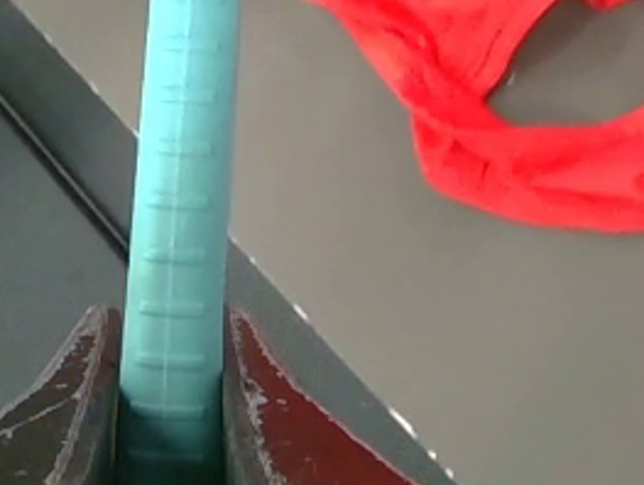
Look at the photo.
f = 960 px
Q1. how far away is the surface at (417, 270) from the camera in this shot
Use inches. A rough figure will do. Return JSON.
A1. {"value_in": 15}

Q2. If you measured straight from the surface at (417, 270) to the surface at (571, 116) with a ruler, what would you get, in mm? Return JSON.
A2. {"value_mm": 81}

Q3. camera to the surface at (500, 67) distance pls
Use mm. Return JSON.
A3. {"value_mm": 367}

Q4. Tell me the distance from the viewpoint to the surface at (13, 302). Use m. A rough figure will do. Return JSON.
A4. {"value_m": 0.42}

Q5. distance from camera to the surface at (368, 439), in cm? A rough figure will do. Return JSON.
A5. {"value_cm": 37}

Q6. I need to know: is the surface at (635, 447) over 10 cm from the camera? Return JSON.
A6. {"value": true}

